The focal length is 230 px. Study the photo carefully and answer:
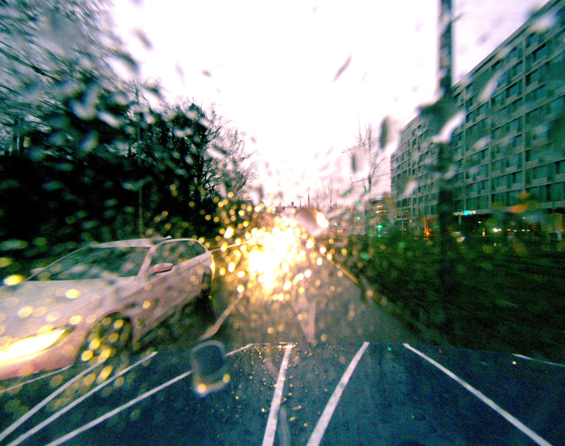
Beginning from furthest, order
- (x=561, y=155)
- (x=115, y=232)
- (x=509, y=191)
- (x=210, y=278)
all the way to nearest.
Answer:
(x=509, y=191)
(x=561, y=155)
(x=115, y=232)
(x=210, y=278)

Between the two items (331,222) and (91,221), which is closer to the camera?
(91,221)

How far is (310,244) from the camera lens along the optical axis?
22.3m

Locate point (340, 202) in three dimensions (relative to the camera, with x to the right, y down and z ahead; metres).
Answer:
(4.95, -1.73, 18.98)

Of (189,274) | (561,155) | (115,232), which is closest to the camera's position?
(189,274)

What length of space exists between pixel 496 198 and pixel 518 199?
15.0 feet

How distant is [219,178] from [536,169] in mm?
45637

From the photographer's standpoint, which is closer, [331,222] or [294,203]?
[331,222]

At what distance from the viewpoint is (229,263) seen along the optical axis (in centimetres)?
829

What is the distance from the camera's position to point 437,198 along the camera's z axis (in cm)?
5428

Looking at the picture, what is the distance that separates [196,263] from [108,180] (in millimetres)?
9405

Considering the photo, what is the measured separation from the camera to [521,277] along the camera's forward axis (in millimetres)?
6429

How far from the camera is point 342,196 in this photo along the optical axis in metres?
19.5

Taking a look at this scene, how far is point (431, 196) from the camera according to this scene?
183 feet

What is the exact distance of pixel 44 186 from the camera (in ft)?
29.6

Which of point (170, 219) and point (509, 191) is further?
point (509, 191)

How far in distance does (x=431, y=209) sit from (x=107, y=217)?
2530 inches

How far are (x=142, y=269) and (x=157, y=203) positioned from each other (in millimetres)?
11291

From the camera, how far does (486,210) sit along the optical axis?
39.4 m

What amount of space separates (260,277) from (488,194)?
162 feet

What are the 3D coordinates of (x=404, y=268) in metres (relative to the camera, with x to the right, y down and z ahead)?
(4.62, 1.74, 8.32)

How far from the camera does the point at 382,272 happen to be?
7.63m

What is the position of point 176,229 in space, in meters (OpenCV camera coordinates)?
(-7.46, 0.48, 16.13)
